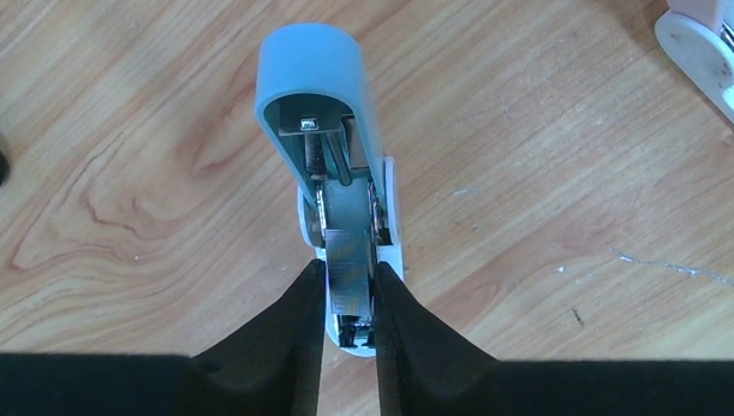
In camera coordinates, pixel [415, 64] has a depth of 0.16 metres.
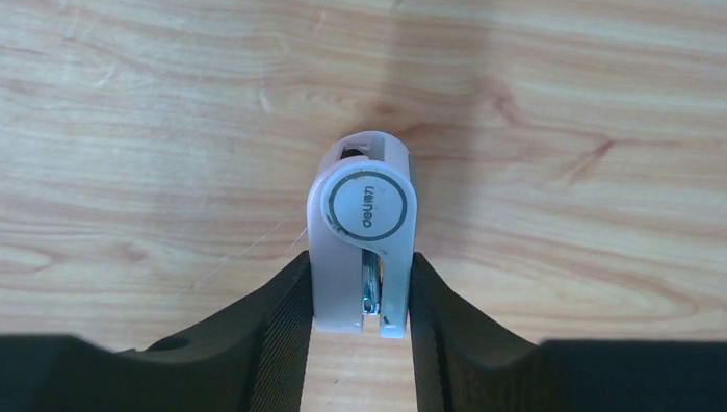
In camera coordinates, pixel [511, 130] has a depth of 0.14 metres.
